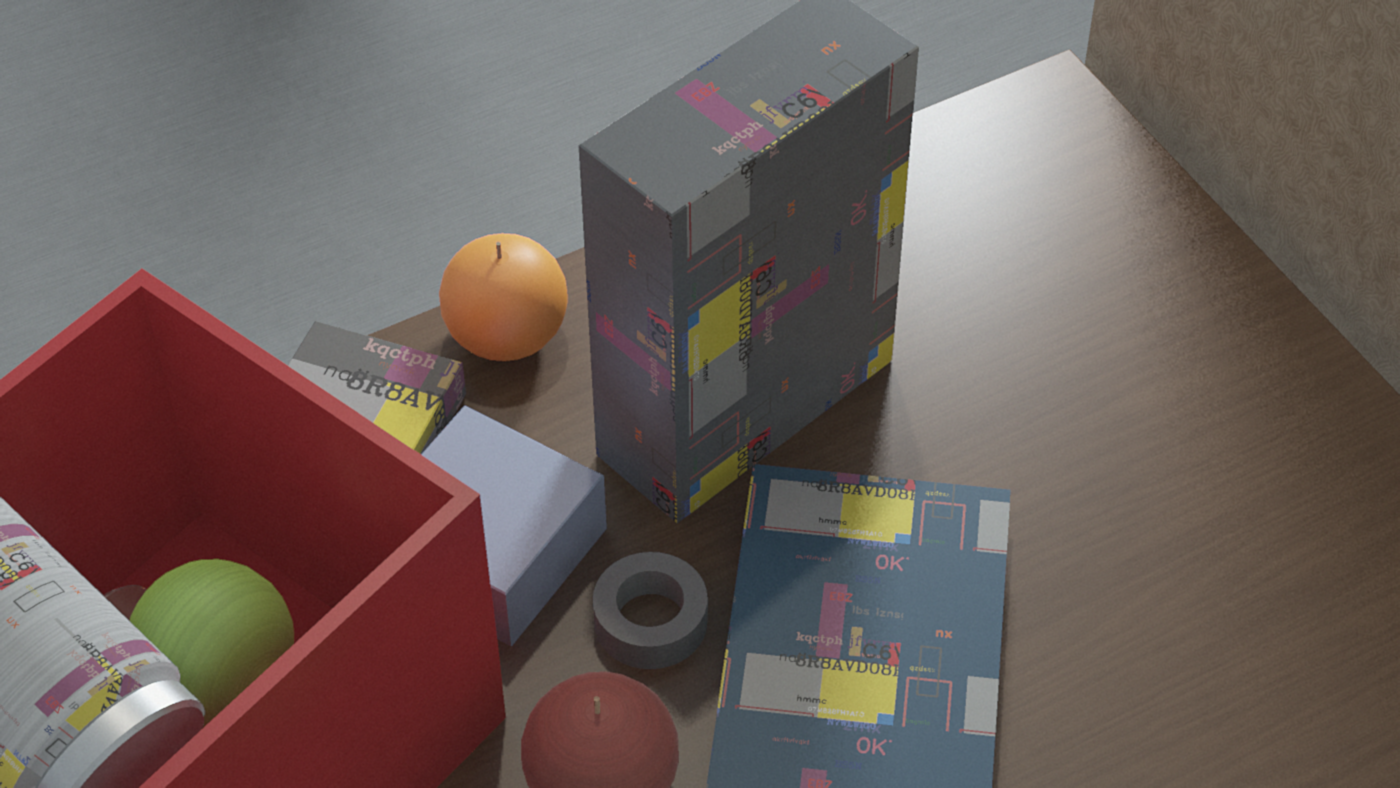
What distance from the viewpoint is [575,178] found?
8.002ft

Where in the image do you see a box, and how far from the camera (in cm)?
(746,247), 112.2 cm

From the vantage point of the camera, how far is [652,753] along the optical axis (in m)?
1.087

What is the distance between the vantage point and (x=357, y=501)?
109.7 cm

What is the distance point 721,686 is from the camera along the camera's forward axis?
3.751 ft

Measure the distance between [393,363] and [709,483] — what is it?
0.172m

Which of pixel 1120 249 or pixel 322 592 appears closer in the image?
pixel 322 592

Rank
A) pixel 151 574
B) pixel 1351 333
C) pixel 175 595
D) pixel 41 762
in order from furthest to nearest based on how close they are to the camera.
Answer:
pixel 1351 333 > pixel 151 574 > pixel 175 595 > pixel 41 762

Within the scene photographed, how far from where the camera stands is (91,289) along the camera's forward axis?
7.708 feet

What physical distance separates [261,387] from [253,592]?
9.7 centimetres

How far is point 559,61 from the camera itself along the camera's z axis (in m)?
2.544

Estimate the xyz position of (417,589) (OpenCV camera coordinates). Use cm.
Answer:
(-11.5, 8.0, 102.7)

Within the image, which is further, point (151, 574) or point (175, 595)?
point (151, 574)

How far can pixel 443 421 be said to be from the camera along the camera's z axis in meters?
1.260

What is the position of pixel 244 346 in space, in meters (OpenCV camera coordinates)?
(-0.195, -0.020, 1.080)

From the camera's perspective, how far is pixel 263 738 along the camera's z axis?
0.985 m

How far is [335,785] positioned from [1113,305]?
1.643 feet

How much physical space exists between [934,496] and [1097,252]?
208 millimetres
